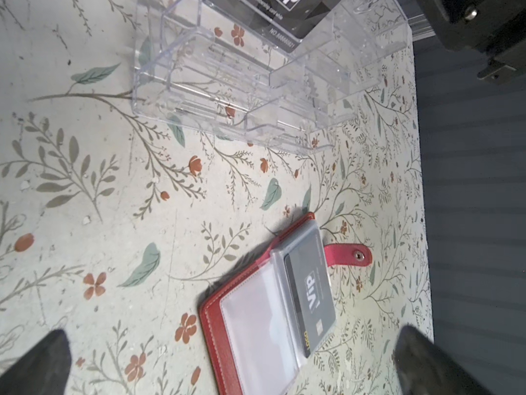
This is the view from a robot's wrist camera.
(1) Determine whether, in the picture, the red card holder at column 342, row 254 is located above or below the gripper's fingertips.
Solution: above
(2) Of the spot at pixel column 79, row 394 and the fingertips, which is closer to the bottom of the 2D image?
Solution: the spot at pixel column 79, row 394
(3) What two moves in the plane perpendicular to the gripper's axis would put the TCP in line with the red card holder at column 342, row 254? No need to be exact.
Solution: right: 110 millimeters, down: 137 millimeters
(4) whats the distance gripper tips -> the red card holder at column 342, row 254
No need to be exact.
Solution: 255 millimeters
